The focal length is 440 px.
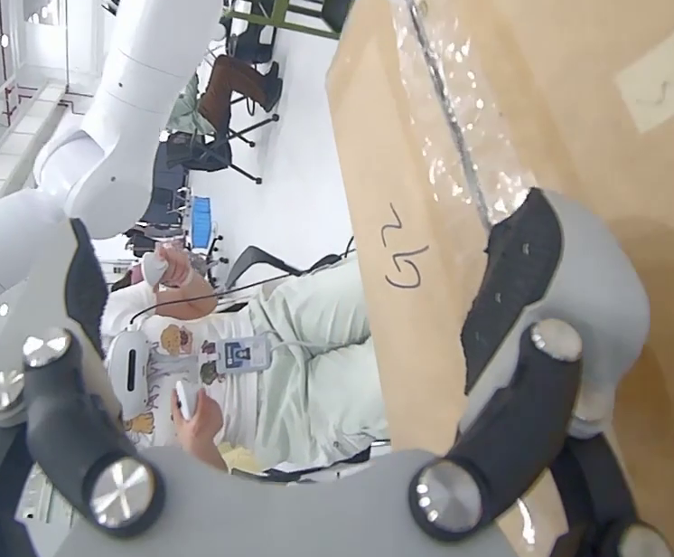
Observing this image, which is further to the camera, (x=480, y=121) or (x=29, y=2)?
(x=29, y=2)

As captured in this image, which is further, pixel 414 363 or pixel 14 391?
pixel 414 363

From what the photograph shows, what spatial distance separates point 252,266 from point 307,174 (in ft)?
4.239

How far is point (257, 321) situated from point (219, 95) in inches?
88.88

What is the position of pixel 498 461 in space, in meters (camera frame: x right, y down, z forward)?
(0.023, 0.027, 0.069)

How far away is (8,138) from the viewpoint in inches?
206.46

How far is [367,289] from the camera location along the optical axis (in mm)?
265

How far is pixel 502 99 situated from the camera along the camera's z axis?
0.492ft

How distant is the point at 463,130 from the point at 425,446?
5.69 inches

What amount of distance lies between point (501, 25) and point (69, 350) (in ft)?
0.539

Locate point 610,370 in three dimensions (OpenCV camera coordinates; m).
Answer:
(0.049, 0.017, 0.082)

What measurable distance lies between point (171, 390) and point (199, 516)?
0.892m

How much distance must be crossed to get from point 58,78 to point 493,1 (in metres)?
7.144

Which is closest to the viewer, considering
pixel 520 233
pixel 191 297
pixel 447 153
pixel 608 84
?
pixel 520 233

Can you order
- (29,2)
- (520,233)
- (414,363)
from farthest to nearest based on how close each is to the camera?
(29,2)
(414,363)
(520,233)

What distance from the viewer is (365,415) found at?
0.840 metres

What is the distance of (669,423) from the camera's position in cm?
11.3

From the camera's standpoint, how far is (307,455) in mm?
912

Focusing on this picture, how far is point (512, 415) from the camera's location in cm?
7.3

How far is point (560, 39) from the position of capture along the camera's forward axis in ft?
0.410

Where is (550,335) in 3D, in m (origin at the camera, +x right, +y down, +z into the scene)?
(0.036, 0.010, 0.077)

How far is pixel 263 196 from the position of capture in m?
3.045

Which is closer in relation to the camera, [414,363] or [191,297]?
[414,363]
